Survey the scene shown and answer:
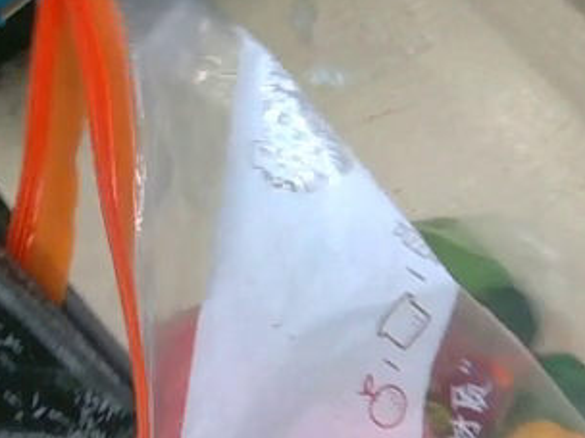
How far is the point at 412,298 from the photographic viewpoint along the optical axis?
0.18 m

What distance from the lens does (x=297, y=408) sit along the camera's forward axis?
0.557 ft

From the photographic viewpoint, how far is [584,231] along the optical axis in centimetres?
36.7

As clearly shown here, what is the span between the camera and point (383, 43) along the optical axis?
41.9 centimetres

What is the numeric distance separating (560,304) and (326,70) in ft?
0.50

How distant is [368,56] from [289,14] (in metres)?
0.05

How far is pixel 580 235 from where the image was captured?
36.6 cm

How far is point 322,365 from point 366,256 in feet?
0.08

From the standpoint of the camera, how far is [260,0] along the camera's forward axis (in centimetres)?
44.2

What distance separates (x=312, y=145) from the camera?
0.18 m

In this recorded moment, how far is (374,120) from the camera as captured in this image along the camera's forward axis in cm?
40.4

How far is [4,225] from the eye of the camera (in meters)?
0.15

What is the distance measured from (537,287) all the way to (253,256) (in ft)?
0.72

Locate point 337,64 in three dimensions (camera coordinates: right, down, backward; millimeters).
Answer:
(19, -73, -420)

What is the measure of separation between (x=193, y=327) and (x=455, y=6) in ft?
0.97

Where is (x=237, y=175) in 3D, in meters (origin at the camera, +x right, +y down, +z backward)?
(-0.012, -0.009, -0.172)

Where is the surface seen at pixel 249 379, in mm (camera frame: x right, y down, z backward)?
(-9, 32, -165)
